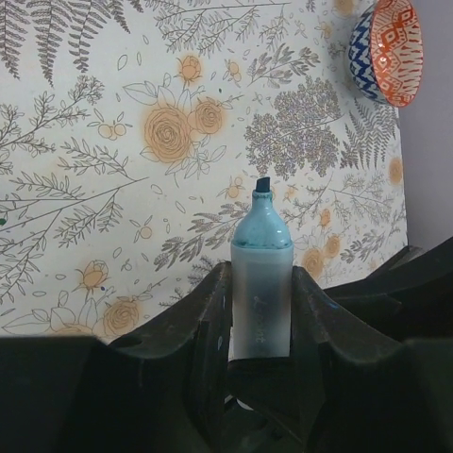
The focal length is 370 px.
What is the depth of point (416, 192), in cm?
59.7
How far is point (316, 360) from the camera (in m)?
0.069
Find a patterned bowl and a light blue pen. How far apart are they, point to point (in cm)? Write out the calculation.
Patterned bowl: pixel (390, 52), depth: about 44.7 cm
Light blue pen: pixel (260, 274), depth: about 13.7 cm
Offset across the image: about 27.9 cm
Depth offset = 44.7 - 13.7 = 31.0 cm
Straight-line distance = sqrt(offset across the image^2 + depth offset^2) = sqrt(27.9^2 + 31.0^2) = 41.7 cm
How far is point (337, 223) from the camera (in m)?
0.447
